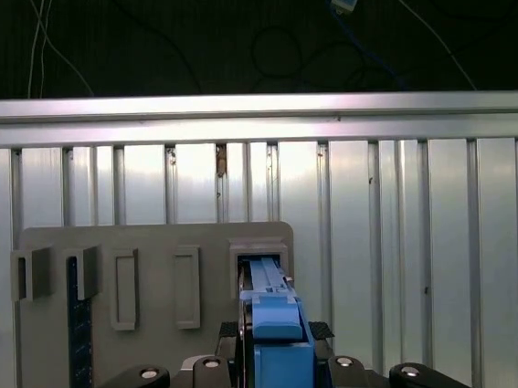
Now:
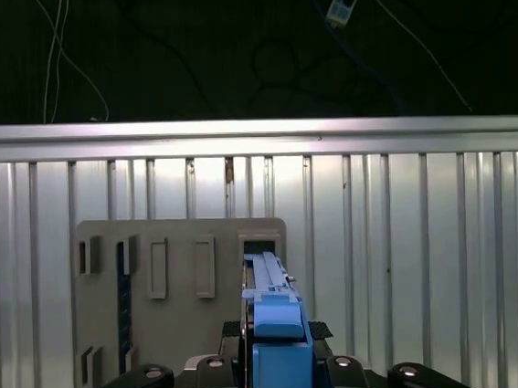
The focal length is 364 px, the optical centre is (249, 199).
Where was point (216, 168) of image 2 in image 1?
[204, 158]
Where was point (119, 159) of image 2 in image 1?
[78, 146]
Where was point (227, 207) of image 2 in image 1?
[219, 209]
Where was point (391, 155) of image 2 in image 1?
[431, 141]
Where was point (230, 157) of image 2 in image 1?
[223, 143]
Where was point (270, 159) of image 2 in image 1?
[275, 146]
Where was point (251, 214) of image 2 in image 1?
[250, 218]
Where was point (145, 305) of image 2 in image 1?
[110, 338]
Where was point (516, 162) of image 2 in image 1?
out of view
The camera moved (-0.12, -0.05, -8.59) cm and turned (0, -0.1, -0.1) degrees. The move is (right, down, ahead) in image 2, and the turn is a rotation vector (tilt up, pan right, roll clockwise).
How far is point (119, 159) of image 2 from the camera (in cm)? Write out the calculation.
Same point in image 1: (78, 146)
Lens distortion: small
With the camera's turn undone = (78, 146) rotated by (0, 0.1, 0.1) degrees = (79, 146)
Disparity in x = 79 - 119 = -40 px
Pixels from centre = 79 - 249 = -170 px
Depth = (focal length * move right - pixels from centre * move ahead) / disparity = (364 * (-0.12) - (-170) * (-8.59)) / (-40) = (-43.68 - 1460.3) / (-40) = -1503.98 / (-40) = 37.6 cm
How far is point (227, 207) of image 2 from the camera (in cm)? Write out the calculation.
Same point in image 1: (219, 209)
Lens distortion: small
With the camera's turn undone = (219, 209) rotated by (0, 0.1, 0.1) degrees = (220, 209)
Disparity in x = 220 - 227 = -7 px, too small to triangulate
Estimated depth: about 37.1 cm
